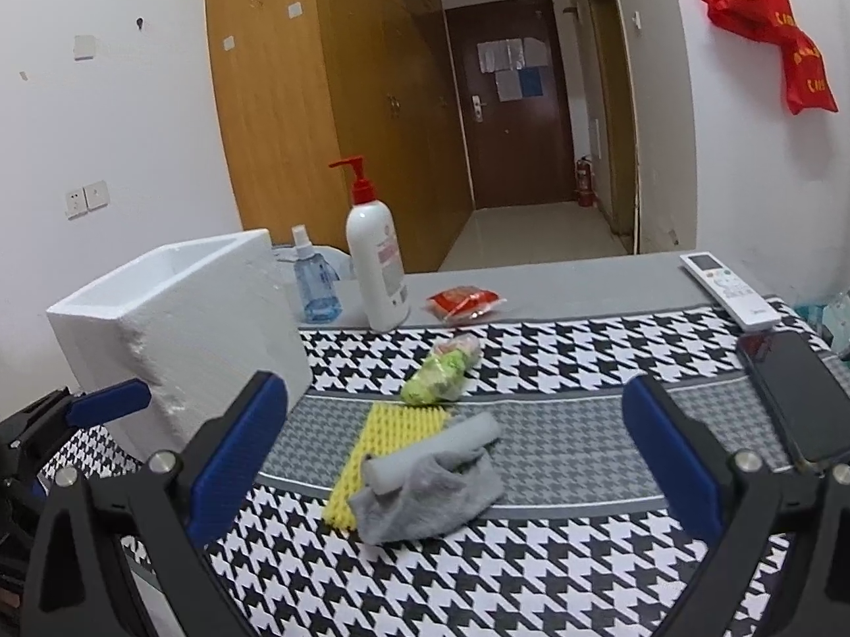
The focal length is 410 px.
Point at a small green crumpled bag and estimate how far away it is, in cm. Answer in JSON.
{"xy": [444, 373], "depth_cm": 31.5}
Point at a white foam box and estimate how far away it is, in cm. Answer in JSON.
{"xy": [189, 325], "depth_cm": 23.2}
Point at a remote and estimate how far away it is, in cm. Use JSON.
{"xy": [725, 287], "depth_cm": 37.2}
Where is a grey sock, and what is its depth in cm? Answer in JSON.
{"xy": [429, 482], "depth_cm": 20.3}
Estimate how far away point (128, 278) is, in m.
0.31
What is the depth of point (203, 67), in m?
1.37
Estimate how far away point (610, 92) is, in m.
2.40
